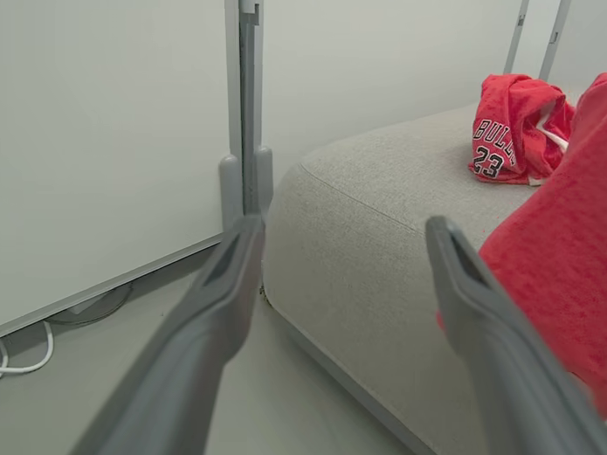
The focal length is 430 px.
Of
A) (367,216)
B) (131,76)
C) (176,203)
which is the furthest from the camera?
(176,203)

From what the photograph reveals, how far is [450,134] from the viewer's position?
0.58 m

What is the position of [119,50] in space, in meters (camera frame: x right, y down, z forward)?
(-0.247, -0.240, 0.591)

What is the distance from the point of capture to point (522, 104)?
41.5cm

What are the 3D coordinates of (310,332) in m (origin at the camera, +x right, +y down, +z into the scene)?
(0.011, 0.137, 0.578)

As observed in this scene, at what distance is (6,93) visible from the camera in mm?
532

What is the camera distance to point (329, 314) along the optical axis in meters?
0.53

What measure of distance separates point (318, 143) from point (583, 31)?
88.1 cm

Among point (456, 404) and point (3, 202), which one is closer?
point (456, 404)

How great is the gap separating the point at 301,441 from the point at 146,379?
58.1 cm

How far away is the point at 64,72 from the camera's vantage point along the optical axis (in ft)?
1.84

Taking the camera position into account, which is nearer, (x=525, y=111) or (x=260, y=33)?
(x=525, y=111)

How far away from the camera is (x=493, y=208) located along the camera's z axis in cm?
41.5

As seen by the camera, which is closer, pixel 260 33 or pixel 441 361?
pixel 441 361

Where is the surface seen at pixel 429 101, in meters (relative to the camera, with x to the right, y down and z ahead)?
(0.352, -0.353, 1.148)

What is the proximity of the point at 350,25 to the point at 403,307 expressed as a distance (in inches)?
25.26

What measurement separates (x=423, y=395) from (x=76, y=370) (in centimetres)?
52.0

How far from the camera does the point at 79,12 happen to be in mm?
541

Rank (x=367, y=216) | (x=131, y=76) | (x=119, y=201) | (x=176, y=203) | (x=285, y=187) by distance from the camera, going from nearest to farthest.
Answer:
(x=367, y=216)
(x=285, y=187)
(x=131, y=76)
(x=119, y=201)
(x=176, y=203)

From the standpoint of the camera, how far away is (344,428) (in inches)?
23.65

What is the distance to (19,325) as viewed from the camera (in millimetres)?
673

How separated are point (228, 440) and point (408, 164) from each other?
42.6 cm

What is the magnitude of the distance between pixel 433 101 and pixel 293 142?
516mm
